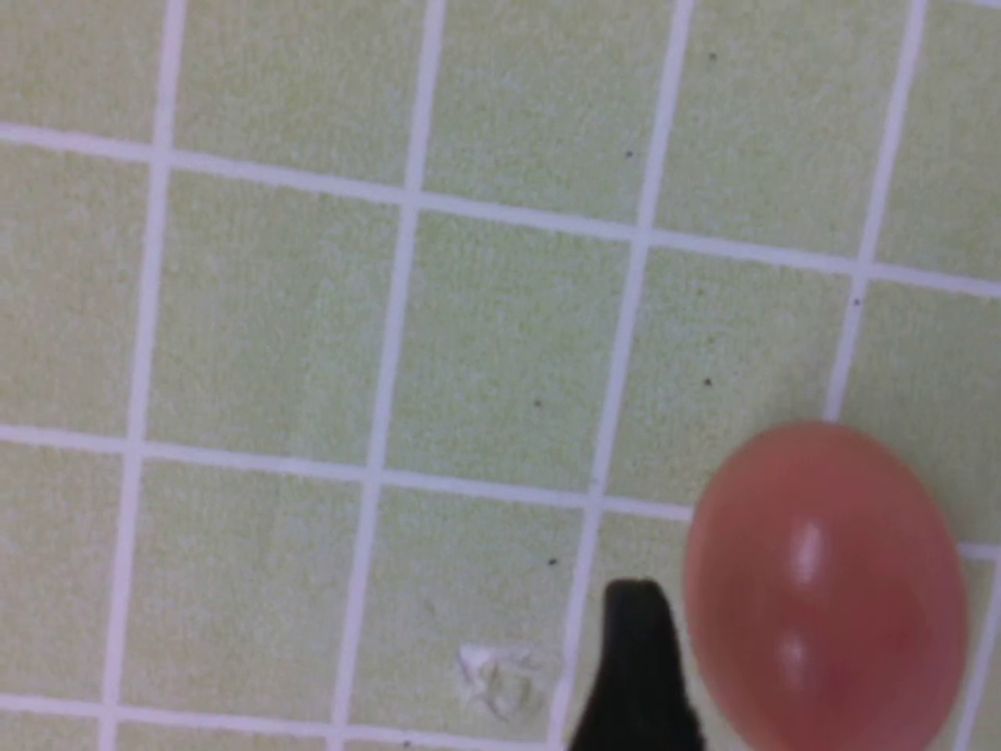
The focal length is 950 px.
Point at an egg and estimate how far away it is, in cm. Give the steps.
Position in the image: (825, 589)
Endpoints: (684, 585), (964, 585)
Apparent size = 964 - 684 = 280 px
Real size ~ 4.3 cm
Distance = focal length * real size / apparent size = 950 * 4.3 / 280 = 14.6 cm
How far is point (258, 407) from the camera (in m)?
0.165
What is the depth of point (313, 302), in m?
0.162
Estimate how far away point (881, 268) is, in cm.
17.0
